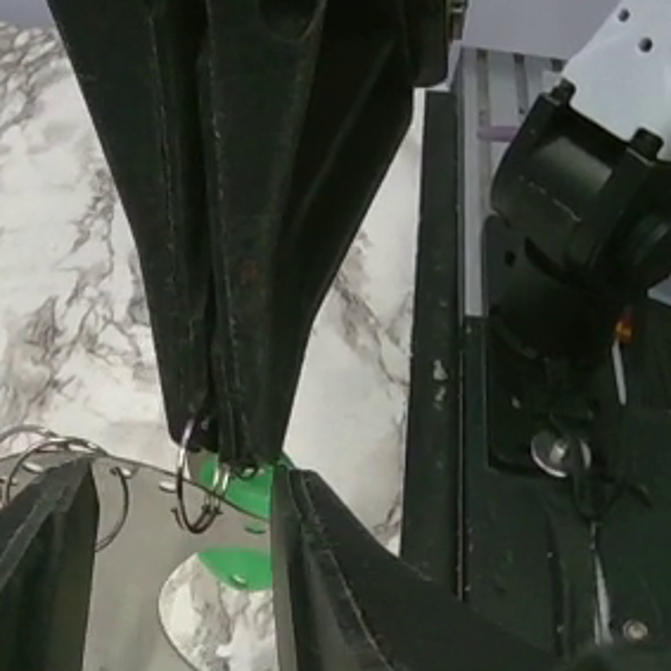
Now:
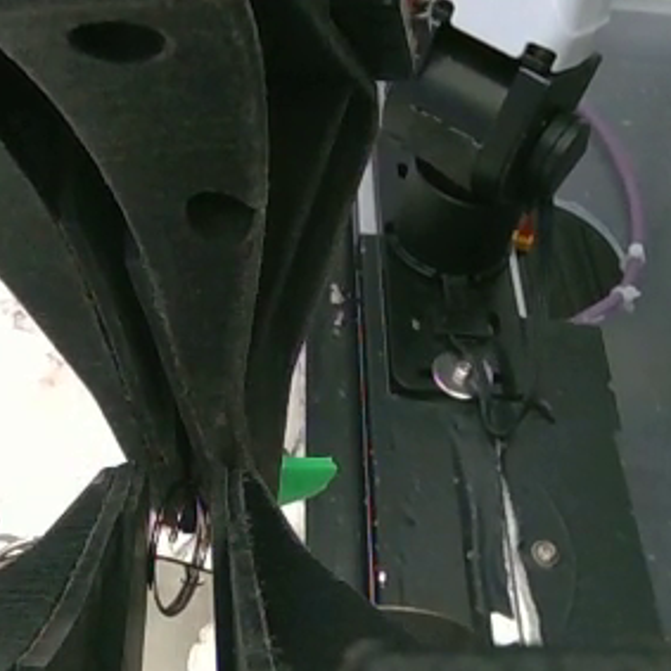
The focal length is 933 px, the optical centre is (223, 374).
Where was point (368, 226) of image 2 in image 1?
[474, 308]
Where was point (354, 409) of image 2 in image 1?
[451, 478]
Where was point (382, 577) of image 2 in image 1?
hidden
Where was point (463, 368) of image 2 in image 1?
[561, 447]
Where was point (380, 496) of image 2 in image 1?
[473, 563]
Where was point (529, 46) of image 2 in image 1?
[640, 131]
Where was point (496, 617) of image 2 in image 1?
out of view
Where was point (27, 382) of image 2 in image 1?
[142, 428]
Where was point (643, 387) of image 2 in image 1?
out of view
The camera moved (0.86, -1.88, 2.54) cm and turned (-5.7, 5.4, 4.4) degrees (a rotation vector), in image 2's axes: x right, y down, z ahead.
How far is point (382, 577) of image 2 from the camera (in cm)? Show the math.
Same point in image 1: hidden, so can't triangulate
Estimated depth: about 40.6 cm
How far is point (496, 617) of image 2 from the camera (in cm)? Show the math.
Same point in image 1: out of view, so can't triangulate
Estimated depth: about 39.7 cm
